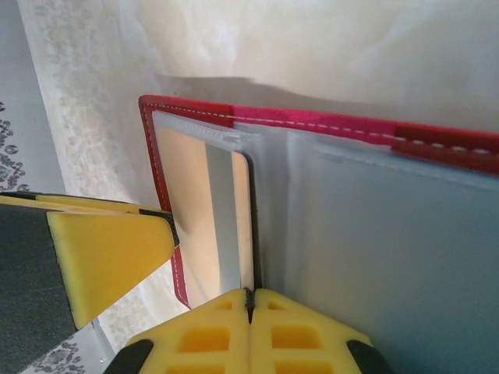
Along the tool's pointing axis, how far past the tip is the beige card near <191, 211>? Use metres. 0.038
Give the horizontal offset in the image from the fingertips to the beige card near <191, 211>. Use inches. 0.9 left
